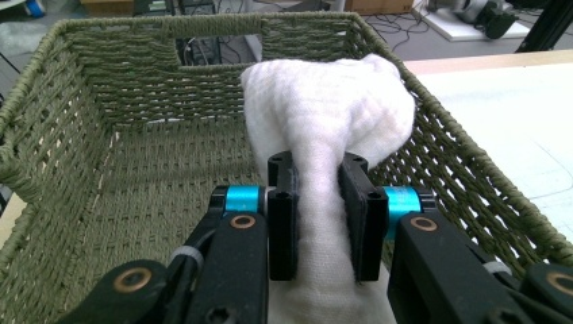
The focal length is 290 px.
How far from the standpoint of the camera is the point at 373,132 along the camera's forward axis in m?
0.140

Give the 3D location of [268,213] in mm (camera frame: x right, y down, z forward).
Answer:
(-5, 14, 77)

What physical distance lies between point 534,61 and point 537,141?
0.856ft

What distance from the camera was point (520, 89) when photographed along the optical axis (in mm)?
426

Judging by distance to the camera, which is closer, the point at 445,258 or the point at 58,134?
the point at 445,258

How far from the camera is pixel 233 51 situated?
171.9 centimetres

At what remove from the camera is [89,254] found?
0.220m

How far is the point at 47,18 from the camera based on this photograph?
2.052 metres

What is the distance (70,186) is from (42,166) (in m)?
0.040

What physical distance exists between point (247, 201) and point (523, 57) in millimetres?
654

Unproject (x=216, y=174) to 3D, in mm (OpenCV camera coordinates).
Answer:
(-66, 12, 278)

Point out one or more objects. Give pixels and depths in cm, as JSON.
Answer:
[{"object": "cloth", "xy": [325, 127], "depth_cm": 11.0}]

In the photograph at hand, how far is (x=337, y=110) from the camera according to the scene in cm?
12.0

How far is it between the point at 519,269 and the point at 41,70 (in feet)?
1.004

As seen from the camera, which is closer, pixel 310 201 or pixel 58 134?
pixel 310 201

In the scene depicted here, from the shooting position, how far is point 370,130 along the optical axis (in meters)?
0.138

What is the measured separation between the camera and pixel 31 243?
0.170 meters

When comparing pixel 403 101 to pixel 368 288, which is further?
pixel 403 101
